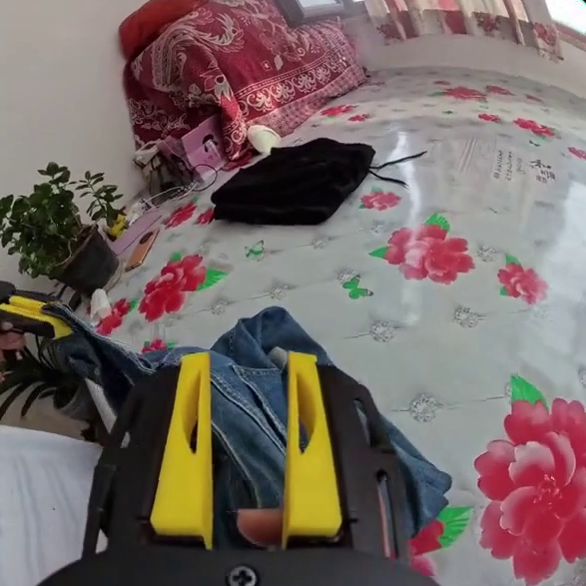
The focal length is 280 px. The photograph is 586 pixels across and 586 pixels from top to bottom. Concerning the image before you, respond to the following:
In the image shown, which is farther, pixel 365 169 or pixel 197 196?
pixel 197 196

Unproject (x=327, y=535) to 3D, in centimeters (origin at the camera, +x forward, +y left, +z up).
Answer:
(5.0, -1.1, -5.4)

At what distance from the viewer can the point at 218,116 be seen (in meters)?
1.09

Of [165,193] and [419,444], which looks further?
[165,193]

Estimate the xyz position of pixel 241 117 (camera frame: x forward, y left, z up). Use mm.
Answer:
(1117, 181, 773)

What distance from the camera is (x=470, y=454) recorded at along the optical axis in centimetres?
27.9

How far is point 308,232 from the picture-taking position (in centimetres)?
67.4

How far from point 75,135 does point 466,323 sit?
1760mm

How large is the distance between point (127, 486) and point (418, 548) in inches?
13.74

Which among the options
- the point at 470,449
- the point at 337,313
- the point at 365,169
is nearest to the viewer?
the point at 470,449

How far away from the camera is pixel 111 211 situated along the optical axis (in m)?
0.86

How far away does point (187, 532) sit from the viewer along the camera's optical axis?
4.4 cm

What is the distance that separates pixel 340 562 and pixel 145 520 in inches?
1.80

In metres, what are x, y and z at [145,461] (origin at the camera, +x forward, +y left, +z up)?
(0.057, 0.038, -0.044)

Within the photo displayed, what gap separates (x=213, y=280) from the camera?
2.209ft

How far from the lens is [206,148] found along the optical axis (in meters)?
1.16

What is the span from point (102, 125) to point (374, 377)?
1.72m

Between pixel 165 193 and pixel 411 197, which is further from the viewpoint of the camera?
pixel 165 193

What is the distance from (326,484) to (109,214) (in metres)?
1.09

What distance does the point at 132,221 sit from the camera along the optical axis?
42.36 inches

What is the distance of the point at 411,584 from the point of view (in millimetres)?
34

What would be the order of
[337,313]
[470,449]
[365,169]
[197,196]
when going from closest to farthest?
[470,449], [337,313], [365,169], [197,196]

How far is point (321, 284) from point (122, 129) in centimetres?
150.4
